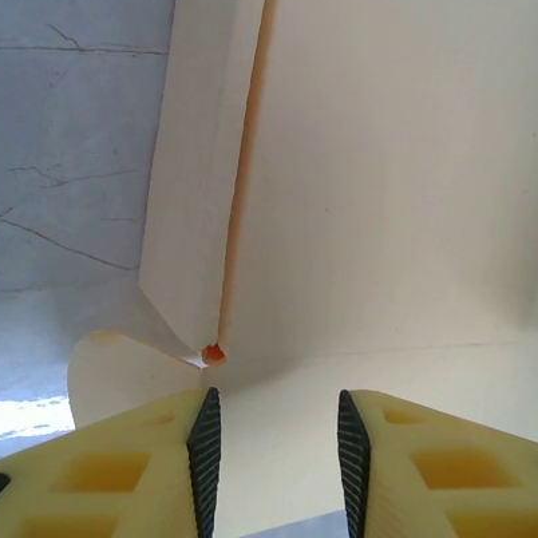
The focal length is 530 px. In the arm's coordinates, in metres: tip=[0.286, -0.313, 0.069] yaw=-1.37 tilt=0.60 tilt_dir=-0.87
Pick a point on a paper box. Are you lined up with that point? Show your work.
Paper box: at (443, 137)
Spot straight below the gripper: (238, 380)
Gap right in the picture ≈ 0.052 m
Gap up in the picture ≈ 0.048 m
Picture right, in the arm's axes = (cos(yaw), sin(yaw)) = (cos(-1.37), sin(-1.37)) = (0.199, -0.980)
Picture up, in the arm's axes = (-sin(yaw), cos(yaw)) = (0.980, 0.199)
Move = gap right · picture right + gap up · picture up = 0.052 · (0.199, -0.980) + 0.048 · (0.980, 0.199) = (0.057, -0.041) m
Target = tip + move = (0.286, -0.313) + (0.057, -0.041) = (0.343, -0.354) m
Distance to move = √(0.057² + (-0.041)²) = 0.070 m
Lined up (within 0.02 m)? 0.070 ≥ 0.02, so no
